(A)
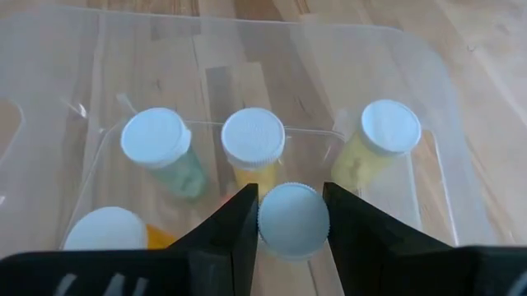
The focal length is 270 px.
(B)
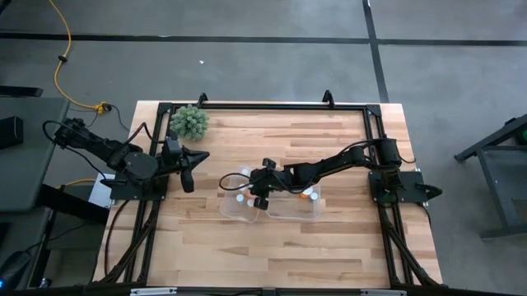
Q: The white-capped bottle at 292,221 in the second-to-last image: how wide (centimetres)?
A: 2.3 centimetres
